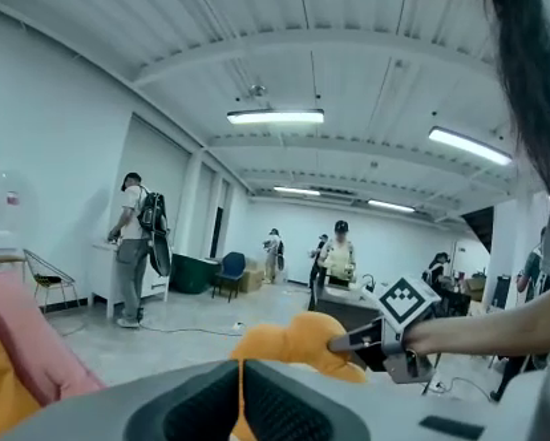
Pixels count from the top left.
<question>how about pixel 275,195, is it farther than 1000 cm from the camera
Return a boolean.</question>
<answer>False</answer>
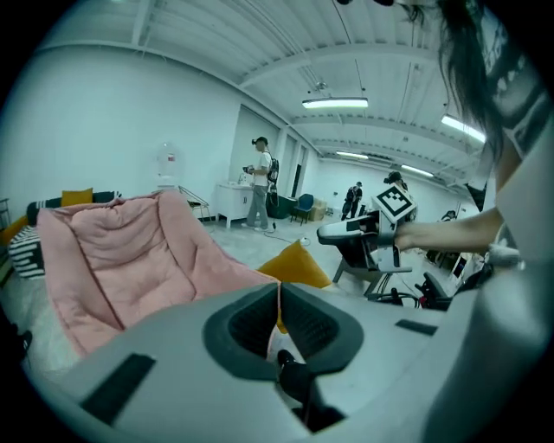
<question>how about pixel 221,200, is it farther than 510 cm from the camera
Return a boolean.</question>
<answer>False</answer>
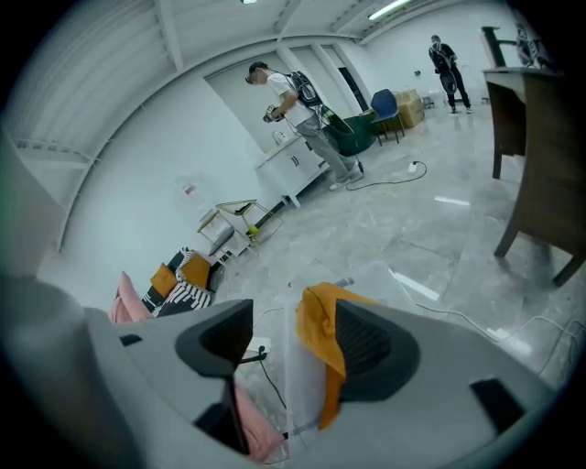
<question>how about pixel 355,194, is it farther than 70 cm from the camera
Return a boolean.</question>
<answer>True</answer>
